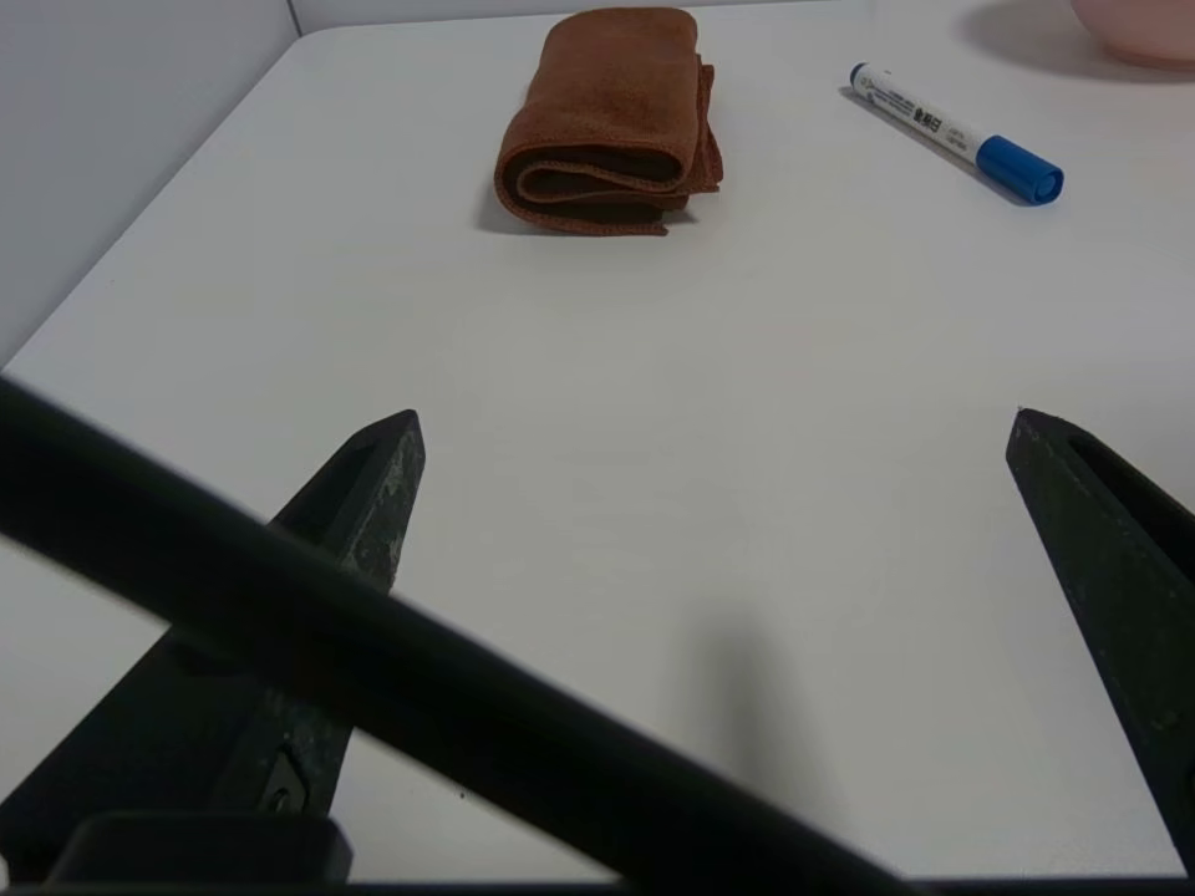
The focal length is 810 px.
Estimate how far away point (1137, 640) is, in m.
0.091
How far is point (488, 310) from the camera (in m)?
0.308
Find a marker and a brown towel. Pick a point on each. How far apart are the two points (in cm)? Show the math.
Marker: at (992, 153), depth ≈ 35.0 cm
Brown towel: at (610, 151), depth ≈ 32.7 cm
Gap across the image ≈ 16.6 cm
Depth gap = 35.0 - 32.7 = 2.3 cm
Total distance = √(gap across the image² + depth gap²) = √(16.6² + 2.3²) = 16.8 cm
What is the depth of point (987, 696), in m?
0.187
